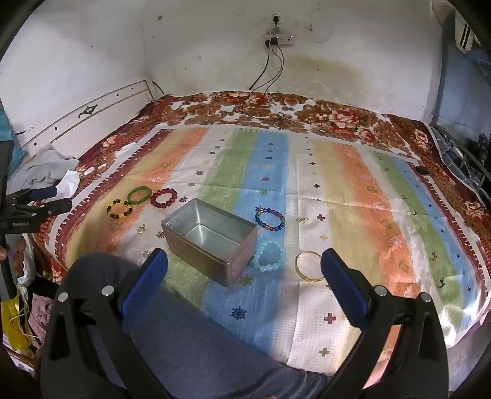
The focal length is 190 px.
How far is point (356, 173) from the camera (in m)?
0.548
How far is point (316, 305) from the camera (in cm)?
25.0
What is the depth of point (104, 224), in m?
0.372
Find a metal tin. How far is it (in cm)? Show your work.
Pixel: (214, 240)
Edges: (190, 265), (225, 211)
Size in pixels = sqrt((225 - 190)^2 + (265 - 211)^2) = 64 px
True size ≈ 11.4 cm
Distance from the camera = focal length * true size / size in pixels = 190 * 11.4 / 64 = 33.8 cm
